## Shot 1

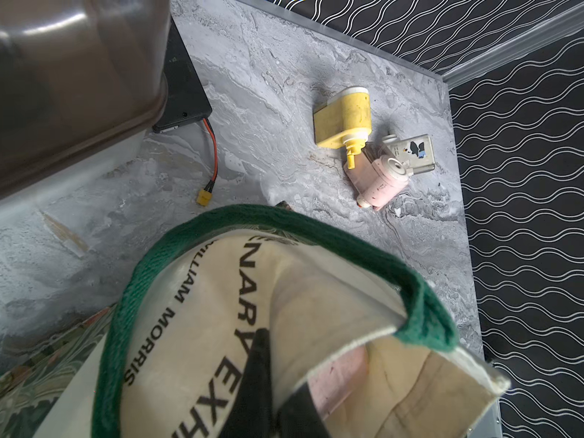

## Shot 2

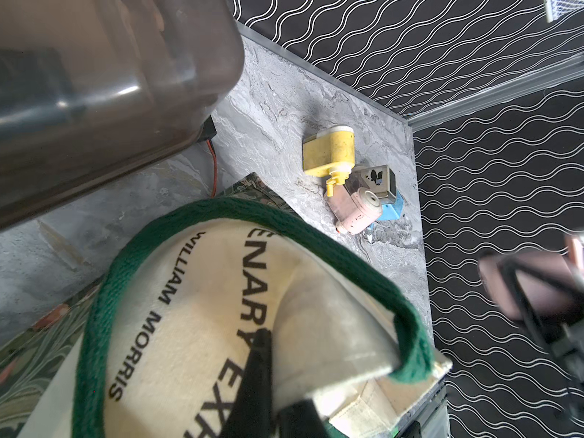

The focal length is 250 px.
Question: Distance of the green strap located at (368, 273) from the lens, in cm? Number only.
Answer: 11

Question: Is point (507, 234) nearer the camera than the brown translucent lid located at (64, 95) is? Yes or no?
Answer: no

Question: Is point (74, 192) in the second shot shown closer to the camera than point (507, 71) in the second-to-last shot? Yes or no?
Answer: yes

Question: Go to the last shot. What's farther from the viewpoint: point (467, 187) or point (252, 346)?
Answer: point (467, 187)

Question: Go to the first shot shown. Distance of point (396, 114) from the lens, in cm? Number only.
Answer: 54

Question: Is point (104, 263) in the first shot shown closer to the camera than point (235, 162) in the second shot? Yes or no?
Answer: yes

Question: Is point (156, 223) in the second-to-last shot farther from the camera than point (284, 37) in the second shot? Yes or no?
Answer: no

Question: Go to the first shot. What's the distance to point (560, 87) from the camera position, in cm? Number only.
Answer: 56

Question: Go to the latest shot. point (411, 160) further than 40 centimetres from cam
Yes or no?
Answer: yes

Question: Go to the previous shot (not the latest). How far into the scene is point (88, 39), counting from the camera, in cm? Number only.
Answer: 7

